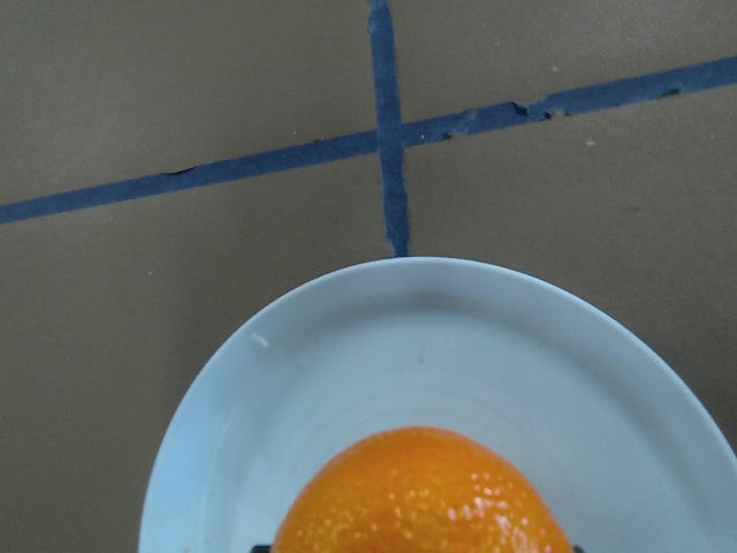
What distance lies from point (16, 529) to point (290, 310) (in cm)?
16.0

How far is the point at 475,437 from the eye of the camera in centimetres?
17.3

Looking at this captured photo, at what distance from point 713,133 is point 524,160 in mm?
60

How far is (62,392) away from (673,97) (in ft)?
0.873

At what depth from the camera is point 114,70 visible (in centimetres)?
25.9

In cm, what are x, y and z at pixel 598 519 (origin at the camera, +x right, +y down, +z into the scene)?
(6.8, 7.3, 15.8)

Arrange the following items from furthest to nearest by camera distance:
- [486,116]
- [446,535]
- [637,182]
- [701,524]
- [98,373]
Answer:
1. [98,373]
2. [486,116]
3. [637,182]
4. [701,524]
5. [446,535]

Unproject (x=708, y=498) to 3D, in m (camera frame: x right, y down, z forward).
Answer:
(0.092, 0.061, 0.144)

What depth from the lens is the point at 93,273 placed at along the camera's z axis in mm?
238

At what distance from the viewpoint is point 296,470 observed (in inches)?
7.46

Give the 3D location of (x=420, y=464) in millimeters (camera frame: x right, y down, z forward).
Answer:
(13, 49, 138)

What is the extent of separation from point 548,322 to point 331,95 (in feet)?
0.414

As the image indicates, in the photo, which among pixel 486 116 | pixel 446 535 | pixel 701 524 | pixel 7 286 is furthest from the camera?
pixel 7 286

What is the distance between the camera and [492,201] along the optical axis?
0.191 m

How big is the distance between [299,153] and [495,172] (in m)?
0.080

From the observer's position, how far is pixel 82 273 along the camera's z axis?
0.789 ft

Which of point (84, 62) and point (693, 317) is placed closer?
point (693, 317)

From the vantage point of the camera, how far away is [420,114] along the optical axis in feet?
0.675

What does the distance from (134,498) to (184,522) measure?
0.033 m

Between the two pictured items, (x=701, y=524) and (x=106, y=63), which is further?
(x=106, y=63)

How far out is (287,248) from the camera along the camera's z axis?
212 mm

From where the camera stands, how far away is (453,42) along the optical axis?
0.208 meters

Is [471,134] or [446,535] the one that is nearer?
[446,535]
